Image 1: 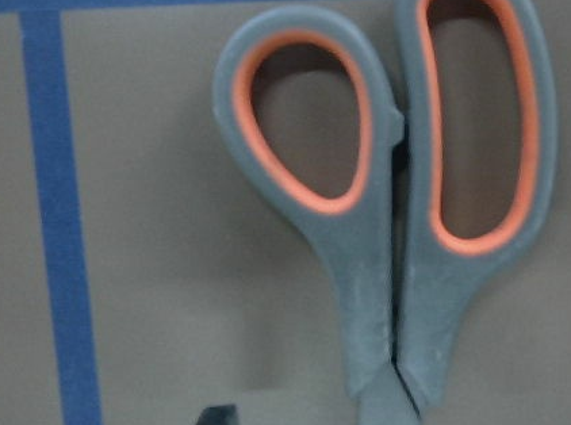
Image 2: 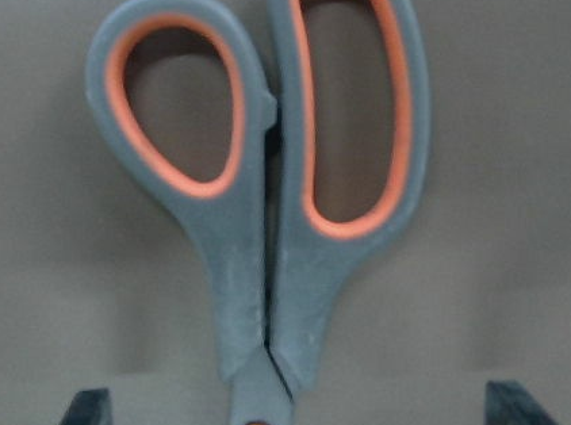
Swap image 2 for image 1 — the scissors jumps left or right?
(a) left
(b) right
(b)
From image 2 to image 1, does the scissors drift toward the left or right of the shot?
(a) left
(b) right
(b)
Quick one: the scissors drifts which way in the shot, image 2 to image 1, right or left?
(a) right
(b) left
(a)
